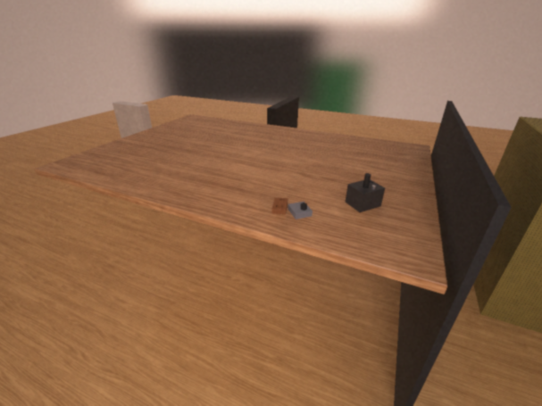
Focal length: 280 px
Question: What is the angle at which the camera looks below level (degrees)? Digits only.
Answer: 31

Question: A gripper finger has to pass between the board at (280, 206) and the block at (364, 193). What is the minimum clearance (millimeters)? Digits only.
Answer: 202

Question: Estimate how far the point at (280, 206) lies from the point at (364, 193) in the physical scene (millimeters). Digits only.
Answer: 274

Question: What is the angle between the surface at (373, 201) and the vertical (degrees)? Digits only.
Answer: 0

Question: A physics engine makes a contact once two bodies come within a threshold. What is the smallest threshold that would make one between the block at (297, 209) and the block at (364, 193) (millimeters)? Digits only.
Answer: 150

